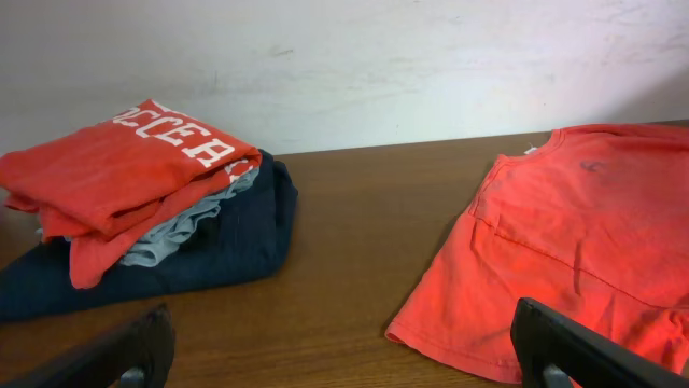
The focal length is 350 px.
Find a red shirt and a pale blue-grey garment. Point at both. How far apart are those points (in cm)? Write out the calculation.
Red shirt: at (567, 237), depth ~ 37.7 cm
Pale blue-grey garment: at (156, 246), depth ~ 31.5 cm
Gap in the image plane ~ 41.3 cm
Depth gap = 37.7 - 31.5 = 6.2 cm
Total distance = sqrt(gap in the image plane**2 + depth gap**2) = sqrt(41.3**2 + 6.2**2) = 41.8 cm
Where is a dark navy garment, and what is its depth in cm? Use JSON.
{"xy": [233, 253], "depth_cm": 33.5}
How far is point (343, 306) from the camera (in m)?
0.32
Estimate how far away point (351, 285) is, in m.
0.34
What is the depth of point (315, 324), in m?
0.30
